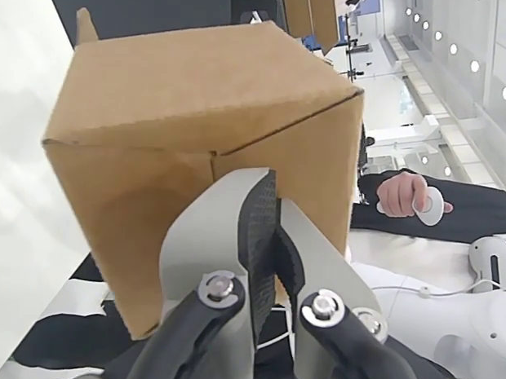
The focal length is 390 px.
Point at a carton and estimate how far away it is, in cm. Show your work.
Position in the image: (188, 96)
Opposite edges: (65, 194), (344, 78)
Apparent span = √((344 - 65)² + (194 - 78)²) = 302 px
Physical span ≈ 8.7 cm
Depth = focal length · physical span / apparent span = 390 · 8.7 / 302 = 11.2 cm
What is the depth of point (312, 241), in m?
0.12
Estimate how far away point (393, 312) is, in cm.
44.7
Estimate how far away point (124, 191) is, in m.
0.11
